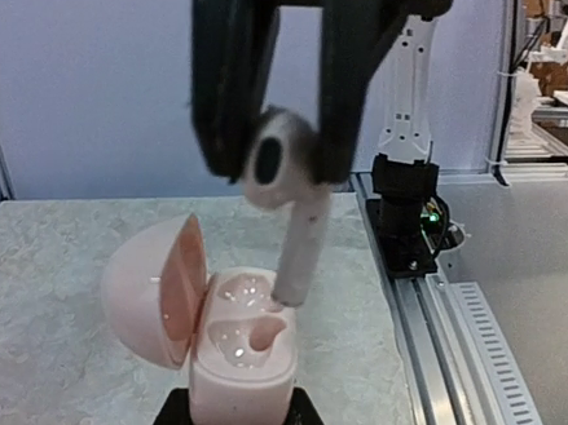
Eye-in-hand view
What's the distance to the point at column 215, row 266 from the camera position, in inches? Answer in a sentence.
The point at column 215, row 266 is at a depth of 23.4 inches.
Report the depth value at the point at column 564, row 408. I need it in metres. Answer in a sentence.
Looking through the camera, the point at column 564, row 408 is about 0.358 metres away.
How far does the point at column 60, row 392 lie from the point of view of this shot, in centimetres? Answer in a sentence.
Relative to the camera, the point at column 60, row 392 sits at a depth of 39.7 centimetres.
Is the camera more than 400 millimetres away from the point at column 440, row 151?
Yes
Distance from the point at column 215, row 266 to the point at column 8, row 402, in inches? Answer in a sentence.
The 3D distance between the point at column 8, row 402 and the point at column 215, row 266 comes to 12.7 inches.
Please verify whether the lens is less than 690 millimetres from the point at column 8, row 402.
Yes
